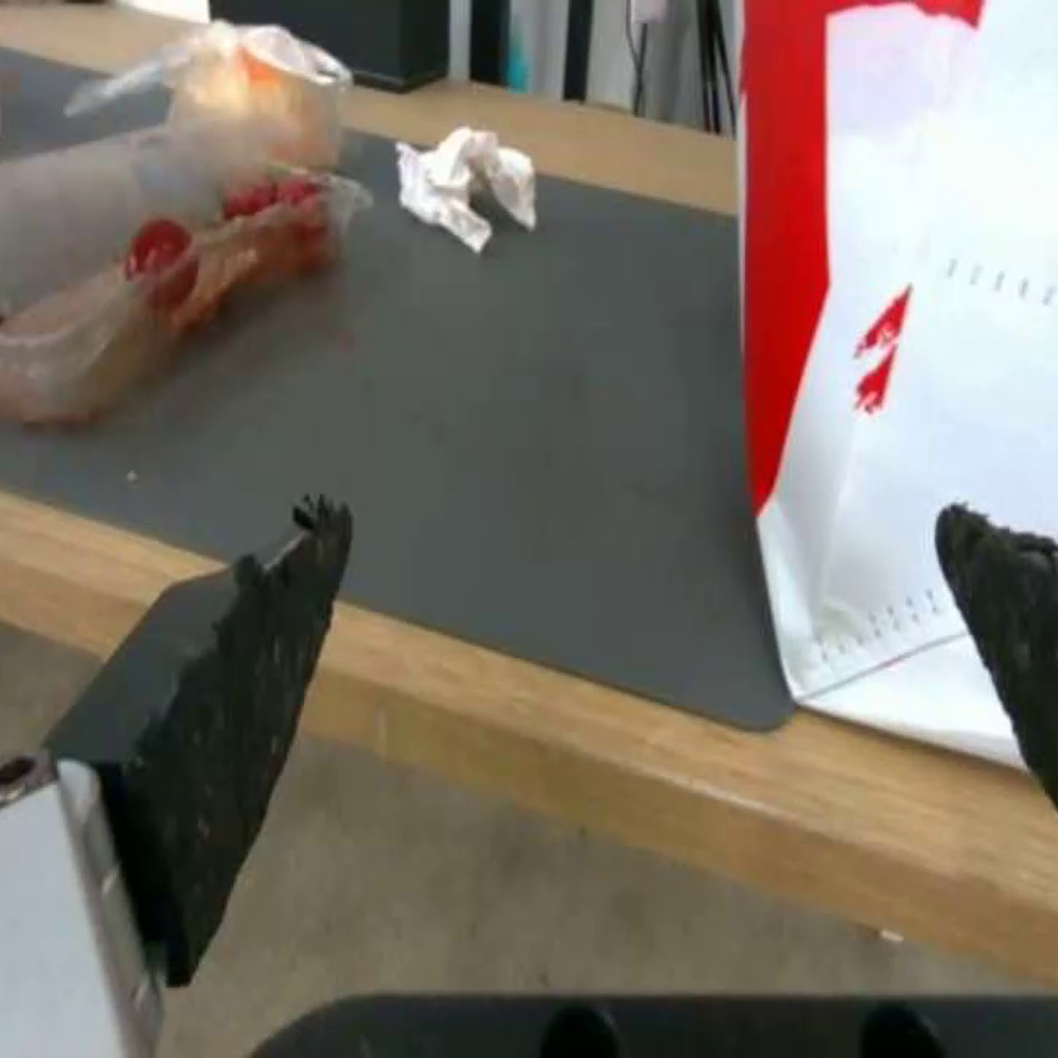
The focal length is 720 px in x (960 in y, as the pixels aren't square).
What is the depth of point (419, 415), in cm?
29.3
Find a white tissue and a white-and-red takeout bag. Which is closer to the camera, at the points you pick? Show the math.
White tissue: at (441, 174), depth: about 40.4 cm
White-and-red takeout bag: at (1020, 203), depth: about 15.1 cm
Depths: 15.1 < 40.4
Answer: white-and-red takeout bag
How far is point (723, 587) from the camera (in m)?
0.247
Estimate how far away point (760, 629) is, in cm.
23.5
